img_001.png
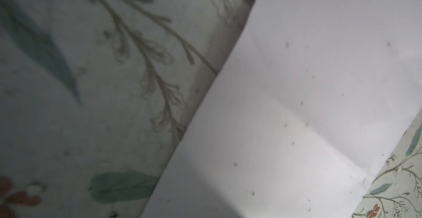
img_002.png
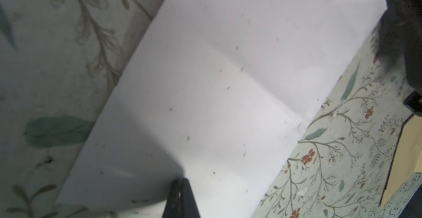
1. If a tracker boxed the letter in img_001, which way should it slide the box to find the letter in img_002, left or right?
left
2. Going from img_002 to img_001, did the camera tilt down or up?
up
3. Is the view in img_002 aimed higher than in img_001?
no
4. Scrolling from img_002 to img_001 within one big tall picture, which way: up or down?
up
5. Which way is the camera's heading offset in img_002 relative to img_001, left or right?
right
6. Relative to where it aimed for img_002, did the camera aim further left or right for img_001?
left
